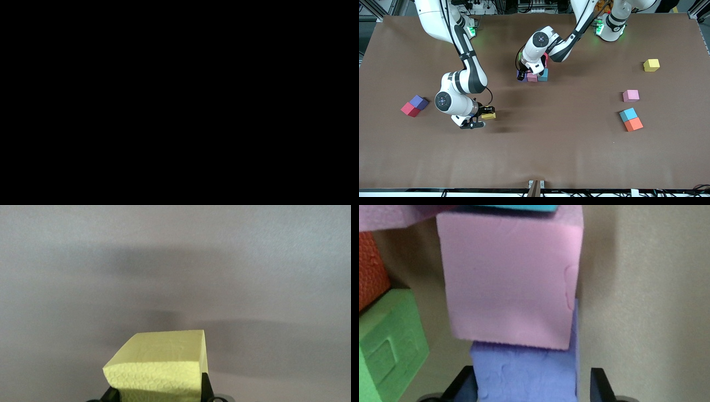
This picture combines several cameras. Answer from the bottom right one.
The pink block located at column 512, row 281, left or right of the fingertips, and how much (mm)?
-> 6 millimeters to the left.
To point directly at the pink block located at column 512, row 281, which way does the arm need to shift in the wrist camera view, upward or downward?
A) up
B) down
-> A)
